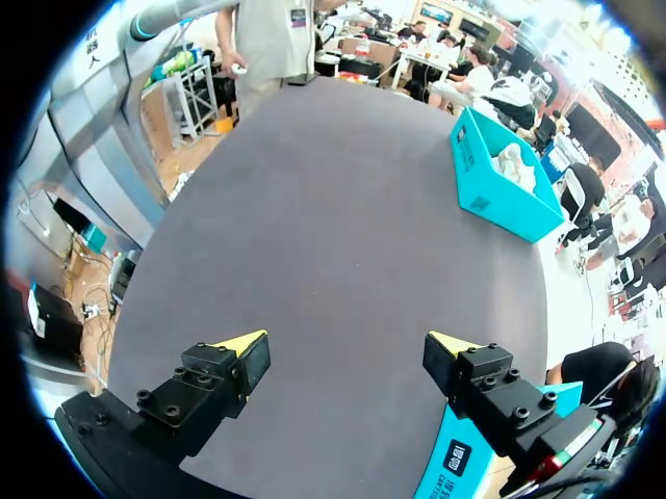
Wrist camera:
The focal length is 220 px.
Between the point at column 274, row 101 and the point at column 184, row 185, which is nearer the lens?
The point at column 184, row 185
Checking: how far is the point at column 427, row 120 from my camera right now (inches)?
25.8 inches
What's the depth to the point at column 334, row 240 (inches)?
15.1 inches
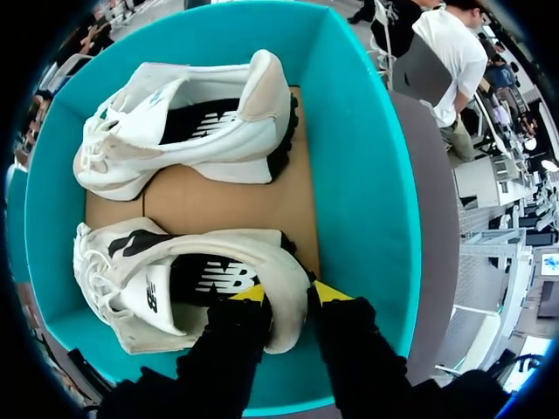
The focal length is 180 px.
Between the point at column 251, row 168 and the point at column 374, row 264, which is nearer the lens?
The point at column 374, row 264
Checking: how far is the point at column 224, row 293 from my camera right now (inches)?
5.6 inches
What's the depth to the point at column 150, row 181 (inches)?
6.8 inches
